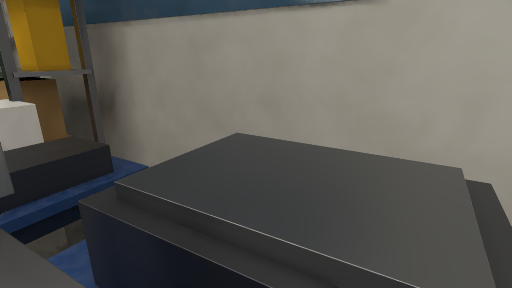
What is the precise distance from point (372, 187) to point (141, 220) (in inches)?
20.18

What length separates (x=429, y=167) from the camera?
754 millimetres

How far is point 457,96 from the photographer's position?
4.295 ft

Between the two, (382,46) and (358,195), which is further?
(382,46)

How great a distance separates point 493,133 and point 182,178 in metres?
1.391

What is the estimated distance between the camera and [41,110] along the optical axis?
7.097ft

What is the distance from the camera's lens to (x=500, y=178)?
130.7 cm

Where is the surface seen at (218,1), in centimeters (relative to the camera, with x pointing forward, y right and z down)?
(179.2, -23.8, -90.4)

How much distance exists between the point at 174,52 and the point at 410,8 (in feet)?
5.093

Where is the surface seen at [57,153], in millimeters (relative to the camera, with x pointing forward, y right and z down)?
(1313, -923, 44)

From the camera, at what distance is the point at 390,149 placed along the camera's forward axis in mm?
1517

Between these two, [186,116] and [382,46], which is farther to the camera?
[186,116]

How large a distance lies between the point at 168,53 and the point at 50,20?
2.792ft

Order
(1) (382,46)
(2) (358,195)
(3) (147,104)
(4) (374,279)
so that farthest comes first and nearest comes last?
(3) (147,104) → (1) (382,46) → (2) (358,195) → (4) (374,279)

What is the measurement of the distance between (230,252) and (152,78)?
2.102 m

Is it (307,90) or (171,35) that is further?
(171,35)

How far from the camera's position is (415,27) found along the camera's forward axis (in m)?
1.323

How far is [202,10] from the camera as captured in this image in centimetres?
187.0

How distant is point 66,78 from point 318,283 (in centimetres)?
339.6

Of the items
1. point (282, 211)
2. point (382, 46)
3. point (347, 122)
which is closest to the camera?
point (282, 211)

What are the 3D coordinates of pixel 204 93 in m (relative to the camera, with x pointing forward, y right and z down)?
(2.069, -0.377, -0.370)

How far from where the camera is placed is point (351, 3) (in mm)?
1432

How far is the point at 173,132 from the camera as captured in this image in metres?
2.344
